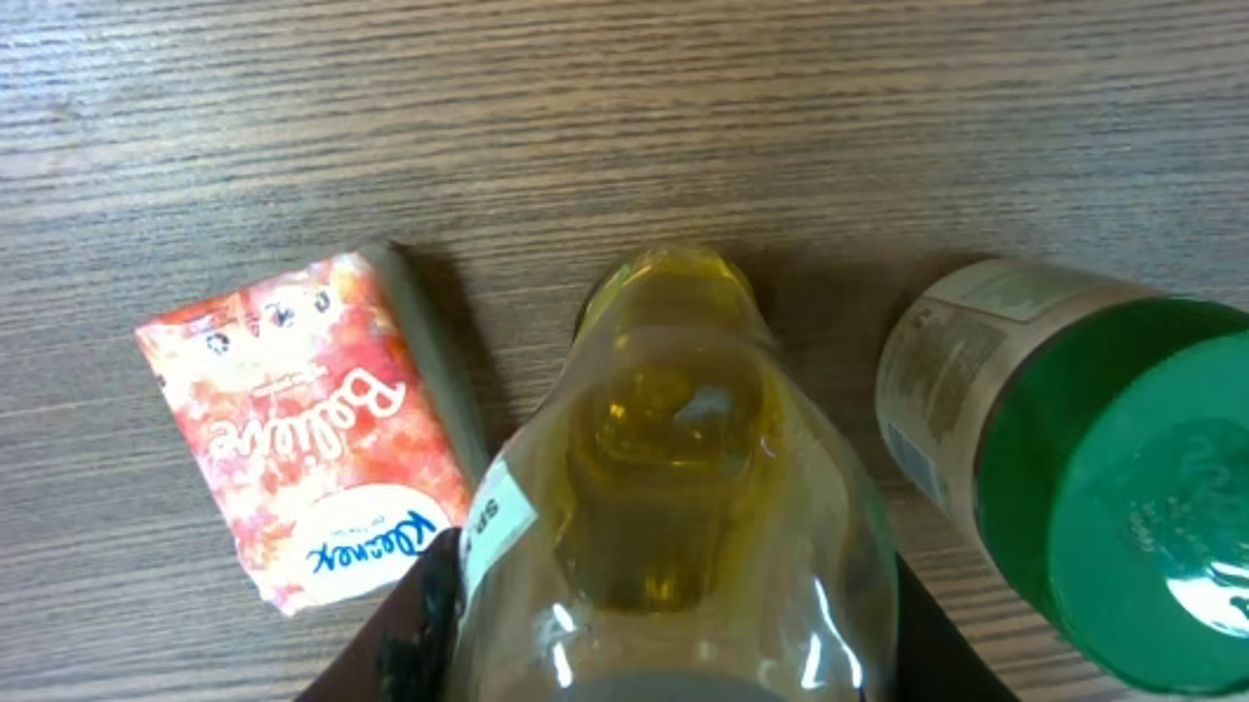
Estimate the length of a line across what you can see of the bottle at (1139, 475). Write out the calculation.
True size ~ 6.2 cm
Edge pixels: (1086, 653), (1192, 299)
Apparent size = sqrt((1192 - 1086)**2 + (653 - 299)**2) = 370 px
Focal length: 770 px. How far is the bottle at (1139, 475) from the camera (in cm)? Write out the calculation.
Depth = focal length * true size / apparent size = 770 * 6.2 / 370 = 12.9 cm
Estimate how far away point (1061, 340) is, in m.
0.14
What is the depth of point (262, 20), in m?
0.17
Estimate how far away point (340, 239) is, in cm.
18.5
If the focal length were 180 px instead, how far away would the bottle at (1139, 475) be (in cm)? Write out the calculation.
Depth = focal length * true size / apparent size = 180 * 6.2 / 370 = 3.0 cm
